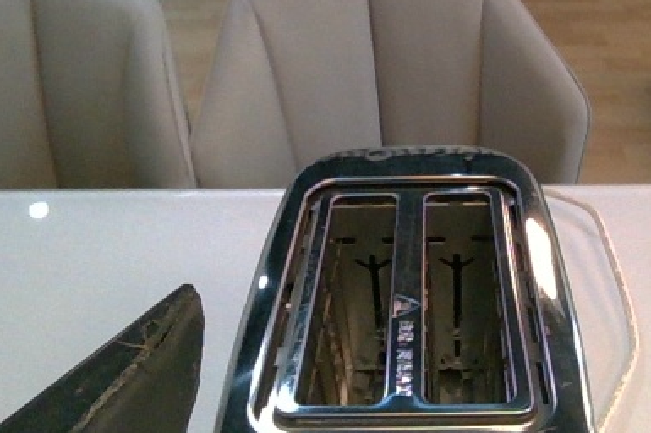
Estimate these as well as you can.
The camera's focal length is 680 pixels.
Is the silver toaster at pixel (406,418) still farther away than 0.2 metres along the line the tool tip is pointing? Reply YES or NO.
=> NO
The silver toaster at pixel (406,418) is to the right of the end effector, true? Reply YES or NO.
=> NO
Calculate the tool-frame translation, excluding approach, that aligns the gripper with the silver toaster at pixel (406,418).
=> 0.015 metres left and 0.145 metres down
